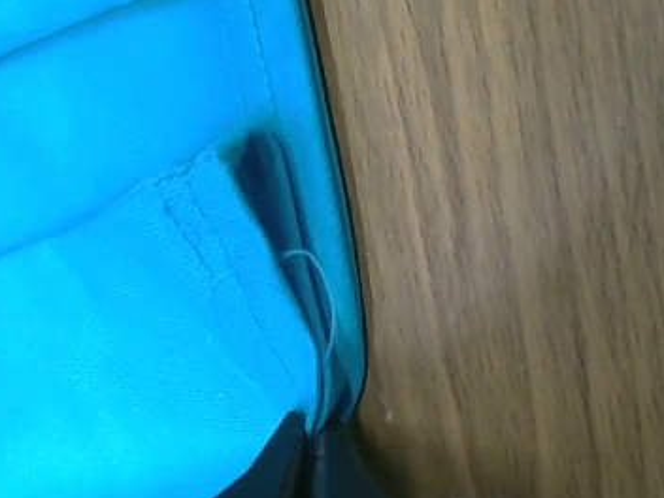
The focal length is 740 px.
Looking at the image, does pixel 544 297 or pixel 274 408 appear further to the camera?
pixel 274 408

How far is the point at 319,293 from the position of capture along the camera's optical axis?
144 mm

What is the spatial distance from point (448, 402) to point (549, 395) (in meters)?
0.020

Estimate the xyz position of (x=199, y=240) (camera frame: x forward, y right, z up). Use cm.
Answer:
(15.2, -2.7, 0.1)

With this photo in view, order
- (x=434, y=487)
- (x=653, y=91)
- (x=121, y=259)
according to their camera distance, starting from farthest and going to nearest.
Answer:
(x=121, y=259)
(x=434, y=487)
(x=653, y=91)

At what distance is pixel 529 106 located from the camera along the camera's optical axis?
123mm

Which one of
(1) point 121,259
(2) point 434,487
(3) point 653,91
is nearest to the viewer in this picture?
(3) point 653,91

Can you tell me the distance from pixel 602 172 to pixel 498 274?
2.4cm

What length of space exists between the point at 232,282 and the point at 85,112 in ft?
0.164

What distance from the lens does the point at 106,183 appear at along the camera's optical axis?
163mm

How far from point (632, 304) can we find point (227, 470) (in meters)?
0.092

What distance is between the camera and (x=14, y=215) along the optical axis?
177mm

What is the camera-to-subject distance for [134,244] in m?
0.160

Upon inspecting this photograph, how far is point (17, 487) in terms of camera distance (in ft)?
0.627

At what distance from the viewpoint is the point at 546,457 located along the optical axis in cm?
12.7

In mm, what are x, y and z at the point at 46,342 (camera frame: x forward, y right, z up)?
(177, -69, -23)

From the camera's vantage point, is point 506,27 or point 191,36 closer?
point 506,27

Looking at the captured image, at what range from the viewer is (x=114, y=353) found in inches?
6.63

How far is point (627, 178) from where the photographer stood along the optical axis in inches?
4.54

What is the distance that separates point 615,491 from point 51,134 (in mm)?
136

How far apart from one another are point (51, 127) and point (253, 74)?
0.053 m

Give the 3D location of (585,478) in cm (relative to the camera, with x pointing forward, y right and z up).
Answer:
(12.3, 4.4, -4.0)
